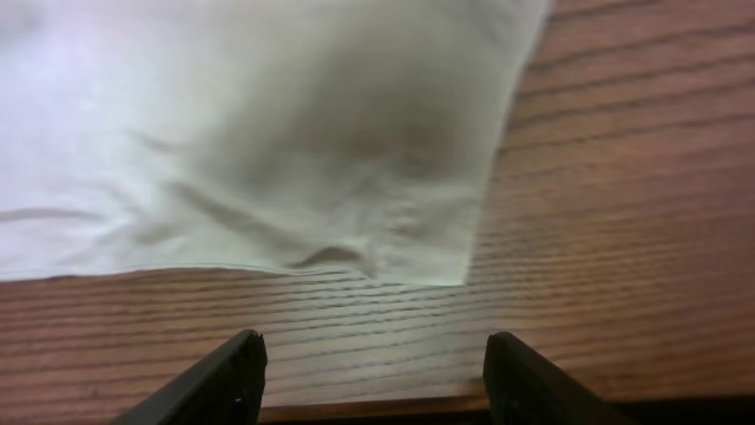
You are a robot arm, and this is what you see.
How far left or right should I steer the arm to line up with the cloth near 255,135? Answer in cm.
4.1 cm to the left.

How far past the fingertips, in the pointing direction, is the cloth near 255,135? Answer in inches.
Approx. 2.3 in.

